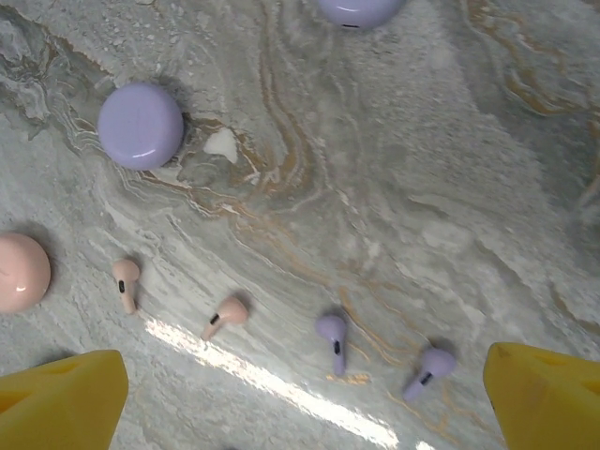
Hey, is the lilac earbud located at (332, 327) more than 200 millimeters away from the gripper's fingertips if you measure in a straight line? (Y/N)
N
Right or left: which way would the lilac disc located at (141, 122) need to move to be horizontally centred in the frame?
right
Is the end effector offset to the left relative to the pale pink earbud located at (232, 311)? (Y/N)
N
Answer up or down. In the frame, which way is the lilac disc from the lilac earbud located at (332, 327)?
up
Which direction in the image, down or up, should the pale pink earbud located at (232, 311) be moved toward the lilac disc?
up
